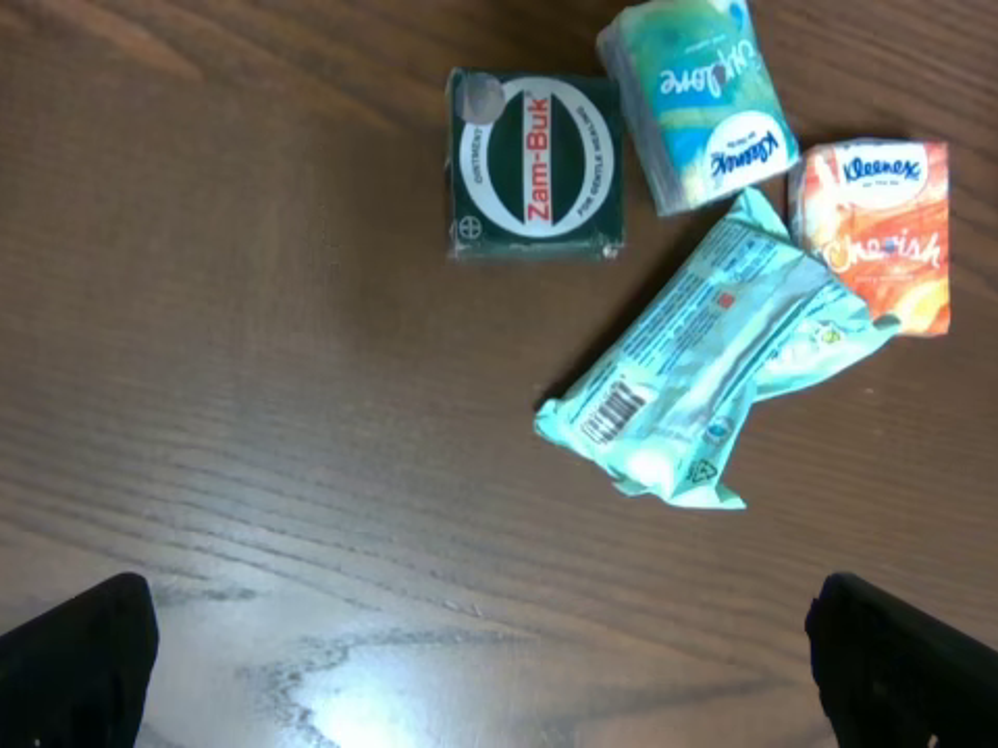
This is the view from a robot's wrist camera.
If this photo were rotated 180 degrees, would the teal wrapper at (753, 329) end up left of centre? Answer in JSON. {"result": "yes"}
When the gripper slides sideways to push the teal wrapper, which side of the gripper leads, right or left, from the camera's view? Answer in JSON. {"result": "right"}
Which direction, left or right, do you sweep the barcode to get it closer to the gripper, as the camera sees it? Answer in JSON. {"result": "left"}
From the camera's view, which side of the gripper, left or right, is the same side the barcode is on? Answer in JSON. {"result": "right"}
